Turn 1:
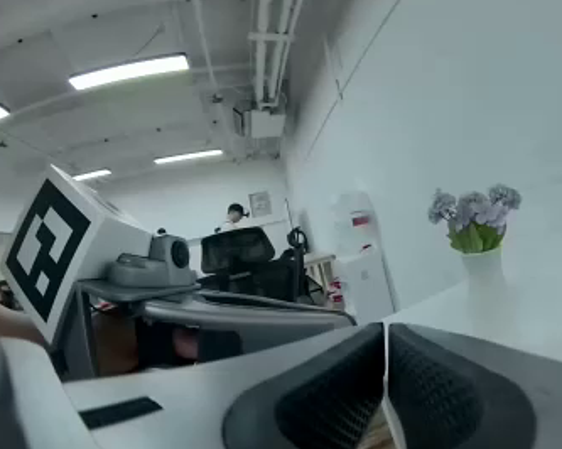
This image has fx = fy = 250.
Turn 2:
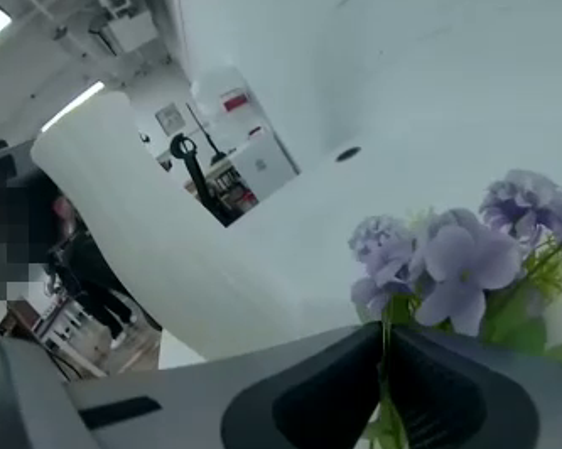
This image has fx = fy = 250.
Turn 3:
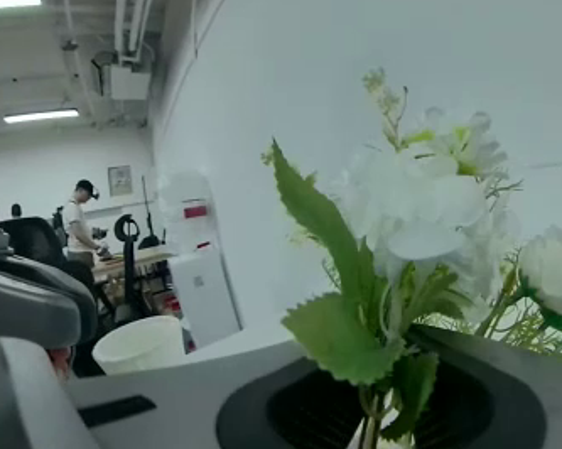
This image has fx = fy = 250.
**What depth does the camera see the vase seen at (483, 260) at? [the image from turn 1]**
1.2 feet.

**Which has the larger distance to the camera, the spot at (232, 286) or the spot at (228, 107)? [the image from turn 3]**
The spot at (232, 286).

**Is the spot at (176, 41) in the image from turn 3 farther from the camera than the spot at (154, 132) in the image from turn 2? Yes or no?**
No.

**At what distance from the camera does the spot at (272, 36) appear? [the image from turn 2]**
2.7 feet.

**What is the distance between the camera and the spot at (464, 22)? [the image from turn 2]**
0.7 feet.

